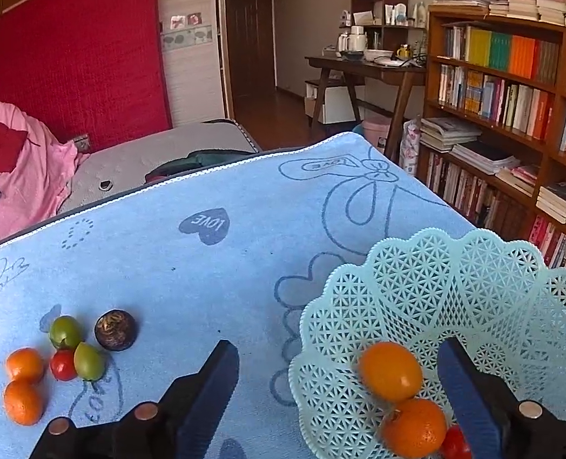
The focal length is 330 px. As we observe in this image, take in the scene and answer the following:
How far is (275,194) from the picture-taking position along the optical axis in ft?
1.404

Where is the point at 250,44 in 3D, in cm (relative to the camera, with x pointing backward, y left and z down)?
(-481.2, 63.5, -300.4)

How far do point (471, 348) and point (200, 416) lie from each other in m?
0.214

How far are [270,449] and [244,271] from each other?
0.173m

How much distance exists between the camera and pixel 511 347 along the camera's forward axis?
0.201 m

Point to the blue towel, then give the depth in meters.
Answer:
[179, 278], 0.321 meters

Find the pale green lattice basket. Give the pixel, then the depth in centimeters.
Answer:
[530,289], 20.6 centimeters

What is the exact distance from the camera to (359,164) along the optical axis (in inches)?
18.84

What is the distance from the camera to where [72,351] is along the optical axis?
0.777ft

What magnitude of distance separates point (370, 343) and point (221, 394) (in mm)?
154

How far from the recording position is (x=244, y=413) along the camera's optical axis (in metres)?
0.204

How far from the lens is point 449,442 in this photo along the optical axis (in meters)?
0.144

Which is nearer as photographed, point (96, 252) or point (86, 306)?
point (86, 306)

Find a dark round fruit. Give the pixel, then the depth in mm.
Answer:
(114, 330), 250 mm

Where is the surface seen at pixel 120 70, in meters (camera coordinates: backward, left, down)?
(-2.426, 1.471, -1.393)

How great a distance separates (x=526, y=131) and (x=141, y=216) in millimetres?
1464

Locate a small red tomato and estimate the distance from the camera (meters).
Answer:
(455,445), 0.141 meters

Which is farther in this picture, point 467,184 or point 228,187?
point 467,184

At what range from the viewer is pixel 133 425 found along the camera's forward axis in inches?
2.62

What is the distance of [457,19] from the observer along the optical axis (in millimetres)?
1280

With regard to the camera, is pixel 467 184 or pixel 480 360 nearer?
pixel 480 360
